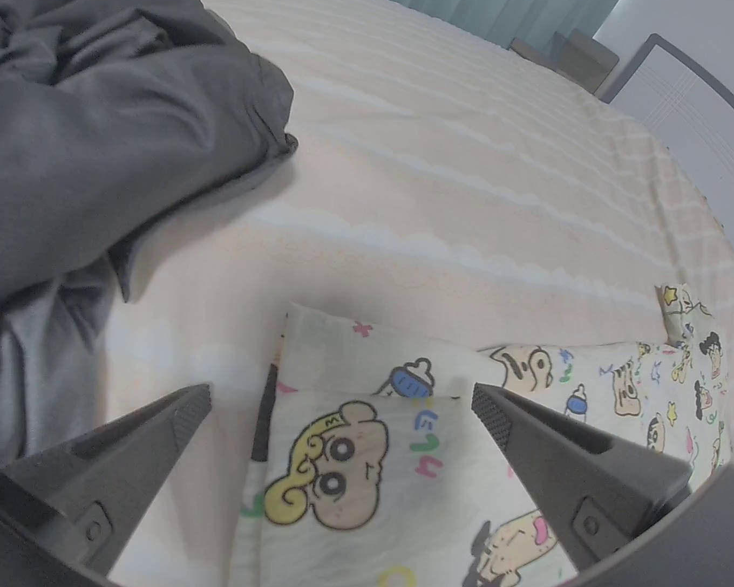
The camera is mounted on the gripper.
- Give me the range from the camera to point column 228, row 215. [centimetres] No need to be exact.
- 12 centimetres.
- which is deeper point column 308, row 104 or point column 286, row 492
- Point column 308, row 104.
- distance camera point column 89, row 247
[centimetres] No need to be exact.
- 6 centimetres.
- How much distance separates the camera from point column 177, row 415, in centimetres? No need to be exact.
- 7 centimetres.
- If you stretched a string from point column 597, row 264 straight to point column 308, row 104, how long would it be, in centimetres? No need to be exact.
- 29 centimetres.
